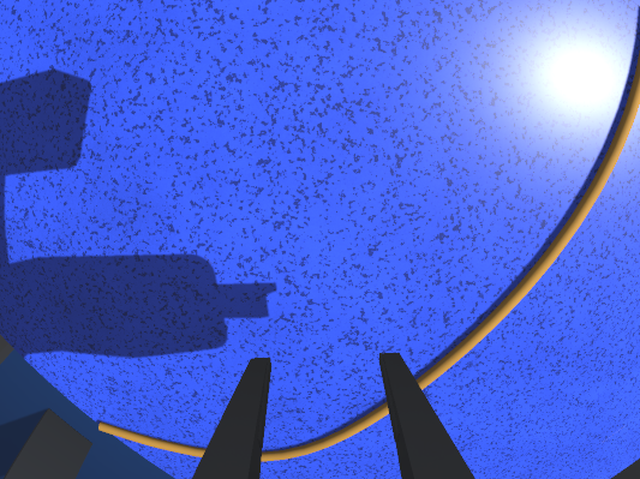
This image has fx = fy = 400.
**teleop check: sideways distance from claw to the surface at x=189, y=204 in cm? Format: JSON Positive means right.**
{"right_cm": -5.5}

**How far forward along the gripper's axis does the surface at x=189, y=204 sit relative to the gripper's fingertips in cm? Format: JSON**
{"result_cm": 5.9}

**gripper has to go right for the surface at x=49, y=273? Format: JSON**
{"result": false}

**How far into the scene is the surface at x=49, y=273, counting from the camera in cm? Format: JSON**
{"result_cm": 17.2}

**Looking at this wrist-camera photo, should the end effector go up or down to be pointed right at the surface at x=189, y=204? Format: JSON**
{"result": "up"}

